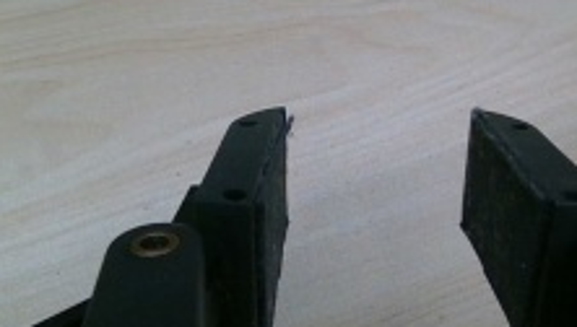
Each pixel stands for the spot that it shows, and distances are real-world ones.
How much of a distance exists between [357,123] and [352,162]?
0.54 inches

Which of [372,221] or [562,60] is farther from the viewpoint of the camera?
[562,60]

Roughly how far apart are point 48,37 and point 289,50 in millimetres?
78

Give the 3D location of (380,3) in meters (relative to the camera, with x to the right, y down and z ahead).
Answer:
(0.032, -0.056, 0.195)

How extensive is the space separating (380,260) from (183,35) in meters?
0.098

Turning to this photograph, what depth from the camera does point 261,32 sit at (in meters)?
0.188

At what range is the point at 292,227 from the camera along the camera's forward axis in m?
0.156

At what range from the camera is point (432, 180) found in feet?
0.530

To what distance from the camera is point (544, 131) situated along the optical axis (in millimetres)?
169

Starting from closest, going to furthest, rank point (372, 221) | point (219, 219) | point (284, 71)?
1. point (219, 219)
2. point (372, 221)
3. point (284, 71)

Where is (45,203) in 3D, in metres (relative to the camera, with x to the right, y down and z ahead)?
(-0.066, 0.011, 0.160)

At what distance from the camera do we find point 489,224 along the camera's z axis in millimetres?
99

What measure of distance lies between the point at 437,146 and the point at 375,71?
0.033 m

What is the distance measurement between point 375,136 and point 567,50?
77 mm

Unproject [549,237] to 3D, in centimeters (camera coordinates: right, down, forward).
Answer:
(3.7, 1.0, 7.7)

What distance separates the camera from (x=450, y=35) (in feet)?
0.615

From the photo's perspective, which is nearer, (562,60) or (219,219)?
(219,219)

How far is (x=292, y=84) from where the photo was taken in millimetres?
178

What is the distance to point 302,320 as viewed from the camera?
0.472ft

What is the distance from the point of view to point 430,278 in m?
0.148

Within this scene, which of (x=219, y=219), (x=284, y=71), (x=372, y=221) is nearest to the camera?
(x=219, y=219)
